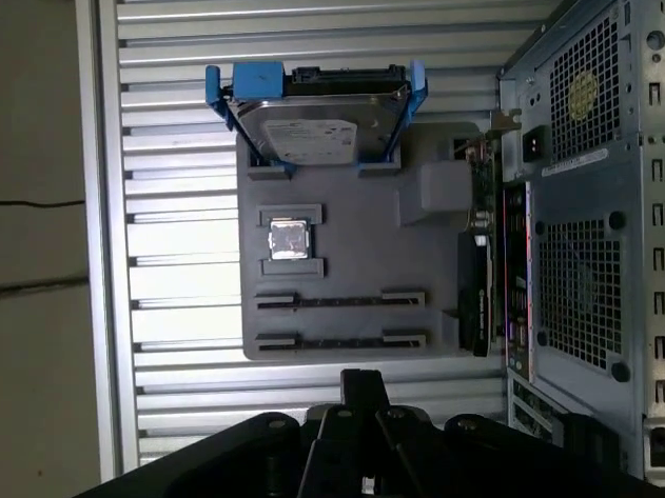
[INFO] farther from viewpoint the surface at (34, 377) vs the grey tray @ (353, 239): surface at (34, 377)
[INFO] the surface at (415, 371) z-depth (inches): 14.8
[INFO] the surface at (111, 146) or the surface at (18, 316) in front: surface at (111, 146)
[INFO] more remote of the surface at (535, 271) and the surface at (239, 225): surface at (239, 225)
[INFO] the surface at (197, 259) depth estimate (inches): 14.8
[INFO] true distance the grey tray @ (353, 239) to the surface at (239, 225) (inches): 4.0
